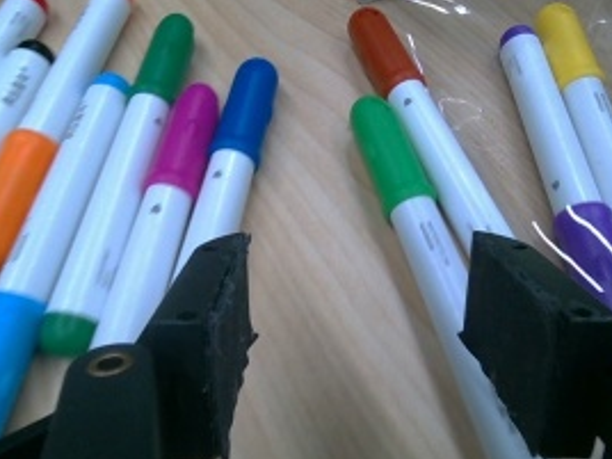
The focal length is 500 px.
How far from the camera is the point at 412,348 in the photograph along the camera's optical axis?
0.141 meters

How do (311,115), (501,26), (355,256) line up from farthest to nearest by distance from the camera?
(501,26)
(311,115)
(355,256)

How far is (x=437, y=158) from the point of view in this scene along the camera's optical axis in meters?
0.160

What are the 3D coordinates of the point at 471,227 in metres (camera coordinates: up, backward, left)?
(0.001, -0.146, -0.049)

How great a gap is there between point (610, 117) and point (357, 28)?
0.321 feet

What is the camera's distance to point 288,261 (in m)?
0.156

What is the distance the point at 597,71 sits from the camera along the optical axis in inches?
7.06

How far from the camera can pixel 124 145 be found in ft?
0.531

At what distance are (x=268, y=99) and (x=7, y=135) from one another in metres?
0.086

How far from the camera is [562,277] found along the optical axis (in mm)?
76

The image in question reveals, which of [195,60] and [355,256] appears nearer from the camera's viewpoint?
[355,256]

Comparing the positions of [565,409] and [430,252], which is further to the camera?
[430,252]

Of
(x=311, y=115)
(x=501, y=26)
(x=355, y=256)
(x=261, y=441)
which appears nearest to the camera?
(x=261, y=441)

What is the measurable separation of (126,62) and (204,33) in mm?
35

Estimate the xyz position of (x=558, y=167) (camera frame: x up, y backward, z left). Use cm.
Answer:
(2.0, -16.0, -8.2)

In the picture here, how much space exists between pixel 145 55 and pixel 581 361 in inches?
6.82

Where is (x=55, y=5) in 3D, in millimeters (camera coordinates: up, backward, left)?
(98, -220, 110)

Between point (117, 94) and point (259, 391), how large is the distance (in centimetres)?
11.3

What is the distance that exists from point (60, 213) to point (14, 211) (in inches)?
0.56

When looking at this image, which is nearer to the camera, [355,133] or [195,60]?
[355,133]

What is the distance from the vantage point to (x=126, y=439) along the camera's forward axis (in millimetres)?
53

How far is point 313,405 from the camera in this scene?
133 millimetres

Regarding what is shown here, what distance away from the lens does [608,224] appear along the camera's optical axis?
0.147 meters
